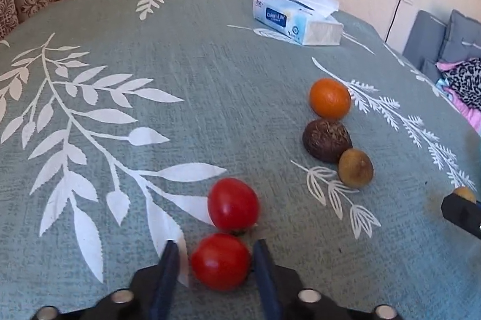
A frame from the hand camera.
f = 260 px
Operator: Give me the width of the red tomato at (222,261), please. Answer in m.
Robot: About 0.026 metres, judging by the image.
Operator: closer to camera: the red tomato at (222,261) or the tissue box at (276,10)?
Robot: Closer: the red tomato
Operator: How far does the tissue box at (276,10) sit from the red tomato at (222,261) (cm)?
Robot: About 37.4 centimetres apart.
